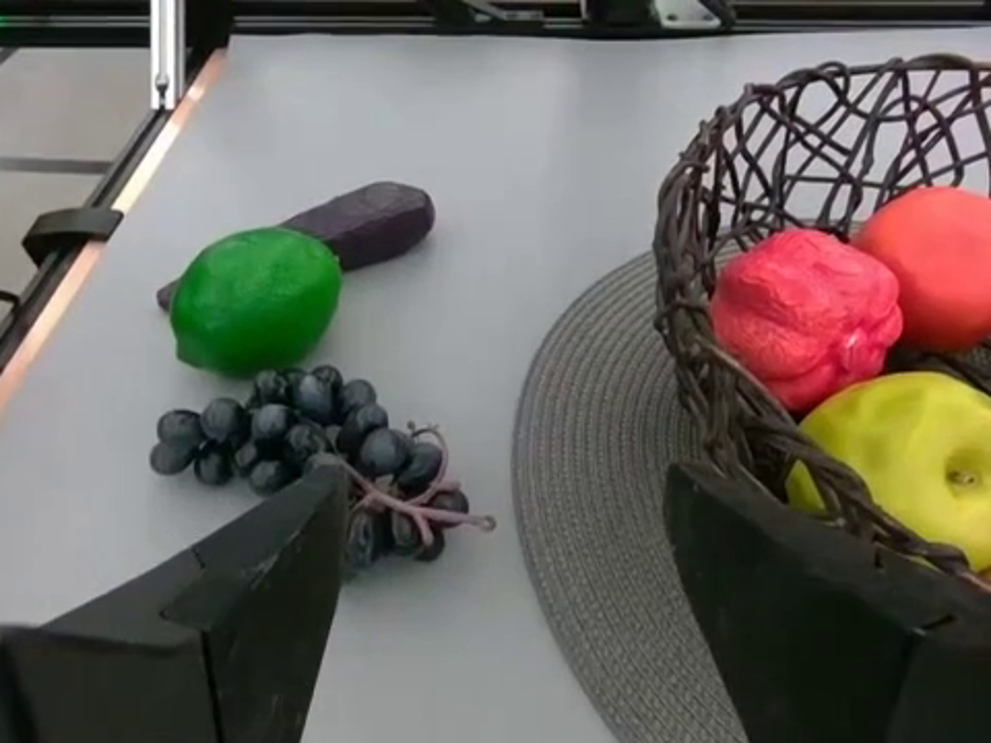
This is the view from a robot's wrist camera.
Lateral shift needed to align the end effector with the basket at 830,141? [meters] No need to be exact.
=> right by 0.18 m
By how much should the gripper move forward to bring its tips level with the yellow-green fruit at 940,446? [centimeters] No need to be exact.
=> 9 cm
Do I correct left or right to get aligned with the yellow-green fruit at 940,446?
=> right
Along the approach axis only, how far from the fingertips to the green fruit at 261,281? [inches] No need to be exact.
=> 8 in
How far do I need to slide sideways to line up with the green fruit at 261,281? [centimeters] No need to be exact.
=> left by 9 cm
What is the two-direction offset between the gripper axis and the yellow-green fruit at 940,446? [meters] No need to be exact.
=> right by 0.15 m, then down by 0.04 m
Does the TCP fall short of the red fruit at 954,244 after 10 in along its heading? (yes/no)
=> no
